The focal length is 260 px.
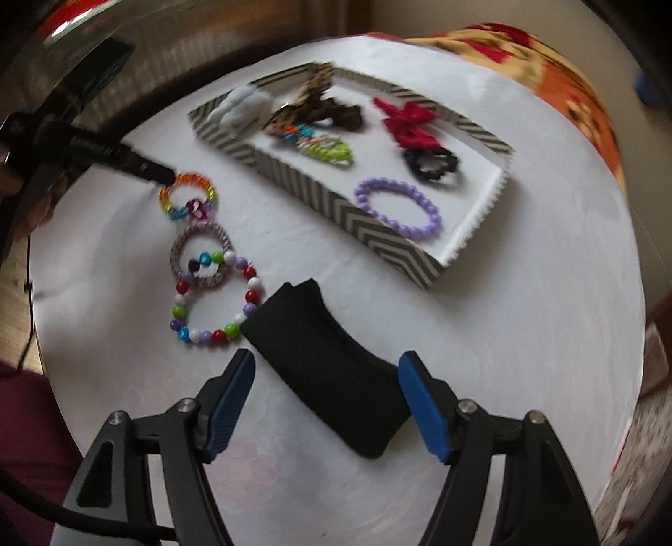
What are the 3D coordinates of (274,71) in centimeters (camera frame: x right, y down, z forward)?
(-9.3, -40.0, 34.5)

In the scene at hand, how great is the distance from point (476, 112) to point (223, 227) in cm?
36.5

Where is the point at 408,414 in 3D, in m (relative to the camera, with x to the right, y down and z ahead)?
(0.043, 0.065, 0.115)

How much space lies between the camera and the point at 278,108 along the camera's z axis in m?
0.275

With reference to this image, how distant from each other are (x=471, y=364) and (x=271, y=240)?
17.1cm

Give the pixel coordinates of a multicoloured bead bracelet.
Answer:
[216, 304]

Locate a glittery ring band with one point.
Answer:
[200, 255]

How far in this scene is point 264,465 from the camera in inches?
4.97

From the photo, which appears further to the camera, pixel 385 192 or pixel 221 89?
pixel 221 89

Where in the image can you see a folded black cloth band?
[331,370]

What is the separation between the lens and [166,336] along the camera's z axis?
15.8cm

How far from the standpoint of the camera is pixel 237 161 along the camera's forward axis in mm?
229

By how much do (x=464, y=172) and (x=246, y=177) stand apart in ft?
0.740

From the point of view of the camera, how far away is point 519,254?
18.8cm

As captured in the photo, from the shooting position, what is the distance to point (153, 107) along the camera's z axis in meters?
0.359

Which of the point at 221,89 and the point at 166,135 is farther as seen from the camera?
the point at 221,89

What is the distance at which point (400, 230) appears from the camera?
0.608 ft

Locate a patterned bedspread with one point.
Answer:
[556, 58]

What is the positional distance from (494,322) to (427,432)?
0.132 m

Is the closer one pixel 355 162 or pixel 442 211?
pixel 442 211

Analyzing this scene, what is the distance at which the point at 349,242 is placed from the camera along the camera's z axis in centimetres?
18.8
